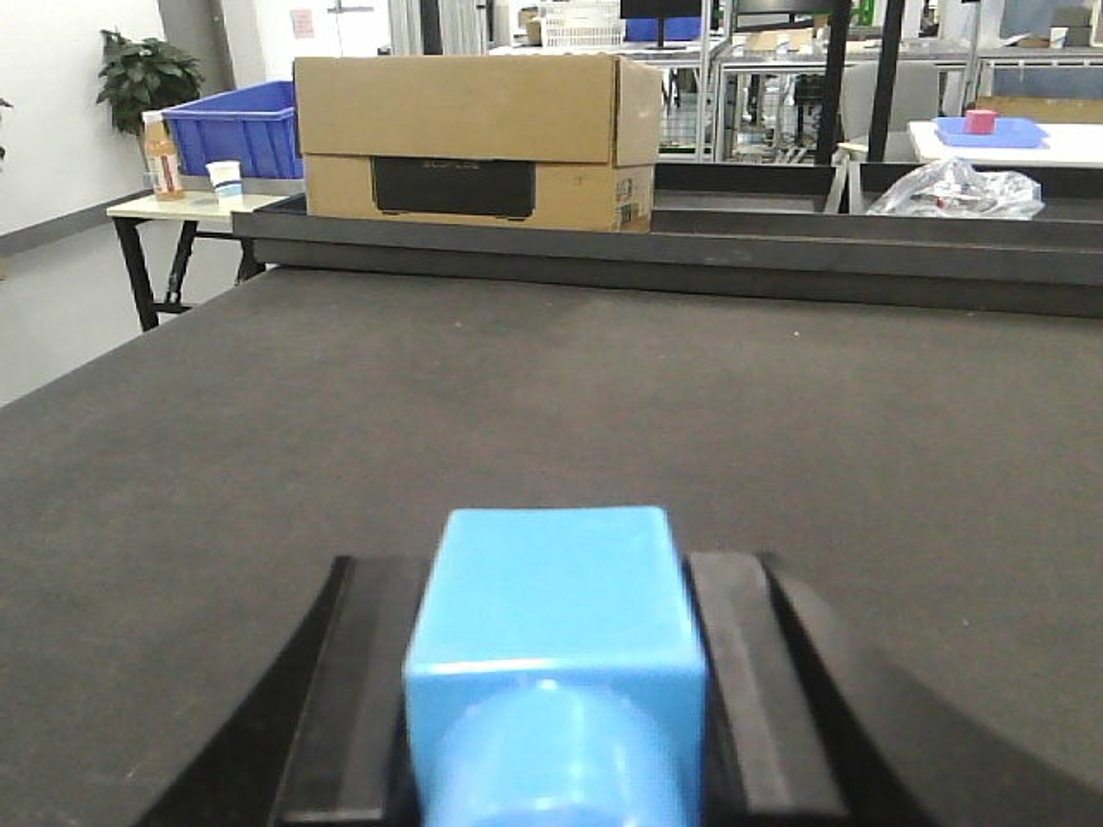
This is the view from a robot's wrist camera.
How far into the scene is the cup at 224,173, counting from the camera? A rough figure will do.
1.80 m
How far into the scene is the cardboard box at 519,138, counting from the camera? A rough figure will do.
1.10 m
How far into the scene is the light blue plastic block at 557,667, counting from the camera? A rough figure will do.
0.09 m
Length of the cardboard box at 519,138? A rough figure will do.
0.50 m
